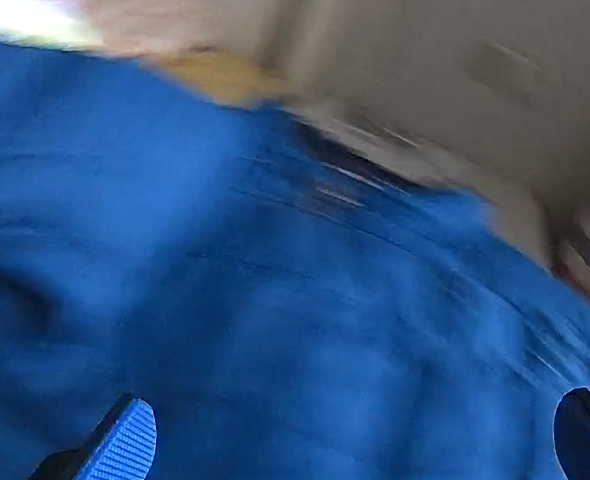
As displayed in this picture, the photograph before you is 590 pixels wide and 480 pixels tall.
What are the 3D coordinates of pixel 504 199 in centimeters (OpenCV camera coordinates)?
(39.0, -7.8, 95.2)

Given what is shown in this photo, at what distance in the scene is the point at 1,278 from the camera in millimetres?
190

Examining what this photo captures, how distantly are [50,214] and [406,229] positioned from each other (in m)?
0.20

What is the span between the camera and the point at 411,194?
1.140 ft

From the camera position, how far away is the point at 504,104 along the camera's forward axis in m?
1.01

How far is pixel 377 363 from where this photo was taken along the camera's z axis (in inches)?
8.65

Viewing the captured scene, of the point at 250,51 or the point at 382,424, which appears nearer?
the point at 382,424

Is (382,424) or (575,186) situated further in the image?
(575,186)

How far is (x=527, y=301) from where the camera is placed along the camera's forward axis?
0.30m

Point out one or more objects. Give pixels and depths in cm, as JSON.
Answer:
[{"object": "blue padded jacket", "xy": [267, 376], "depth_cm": 19.5}]

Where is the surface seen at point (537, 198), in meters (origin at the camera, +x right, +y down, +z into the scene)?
(0.507, -0.090, 1.048)

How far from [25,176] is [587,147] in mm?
1066

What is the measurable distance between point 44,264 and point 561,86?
40.93 inches

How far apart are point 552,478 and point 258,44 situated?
1.07 metres

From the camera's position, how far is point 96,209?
0.756ft

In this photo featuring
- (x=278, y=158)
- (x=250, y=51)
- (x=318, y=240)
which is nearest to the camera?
(x=318, y=240)

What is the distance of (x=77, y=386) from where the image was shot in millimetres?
170

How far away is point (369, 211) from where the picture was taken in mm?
326
